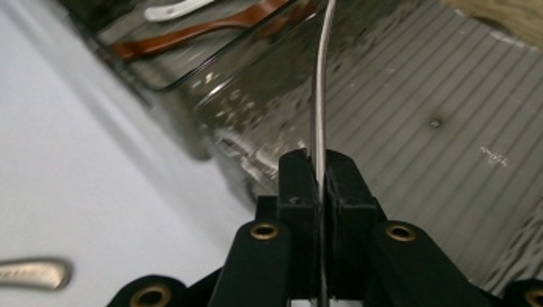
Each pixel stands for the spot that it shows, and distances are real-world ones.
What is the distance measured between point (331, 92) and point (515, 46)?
0.15 meters

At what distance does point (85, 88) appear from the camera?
272mm

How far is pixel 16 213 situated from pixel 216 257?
0.457 ft

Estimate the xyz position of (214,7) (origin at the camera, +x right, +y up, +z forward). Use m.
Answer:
(-0.050, 0.130, 0.303)

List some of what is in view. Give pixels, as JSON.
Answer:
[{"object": "metal fork", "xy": [323, 63]}]

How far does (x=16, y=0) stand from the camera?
33.8 cm

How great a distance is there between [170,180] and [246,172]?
0.10 meters

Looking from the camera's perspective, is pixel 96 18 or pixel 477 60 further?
pixel 96 18

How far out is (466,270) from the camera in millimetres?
184

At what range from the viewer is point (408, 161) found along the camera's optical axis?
0.719 feet

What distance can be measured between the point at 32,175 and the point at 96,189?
0.170 feet

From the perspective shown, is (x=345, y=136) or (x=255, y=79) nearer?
(x=255, y=79)

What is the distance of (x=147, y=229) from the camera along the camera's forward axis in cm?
21.2

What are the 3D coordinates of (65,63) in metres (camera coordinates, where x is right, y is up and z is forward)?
(-0.173, 0.076, 0.289)

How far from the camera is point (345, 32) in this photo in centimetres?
26.1

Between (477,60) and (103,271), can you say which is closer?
(103,271)

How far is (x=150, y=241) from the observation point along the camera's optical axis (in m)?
0.21

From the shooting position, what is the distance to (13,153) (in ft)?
0.82
